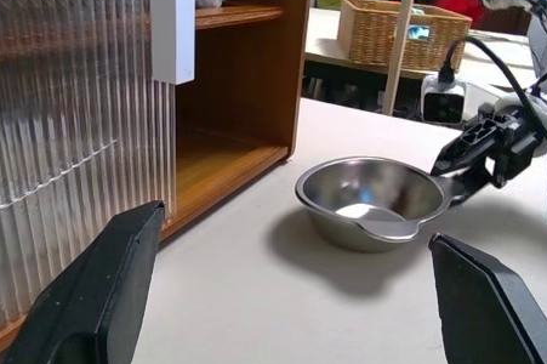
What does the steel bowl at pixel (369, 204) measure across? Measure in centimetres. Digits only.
11.4
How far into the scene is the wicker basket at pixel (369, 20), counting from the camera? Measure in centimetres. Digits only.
104.9
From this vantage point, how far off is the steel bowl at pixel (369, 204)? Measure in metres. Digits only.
0.440
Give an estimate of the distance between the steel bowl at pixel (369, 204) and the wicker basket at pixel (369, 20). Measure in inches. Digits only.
29.1
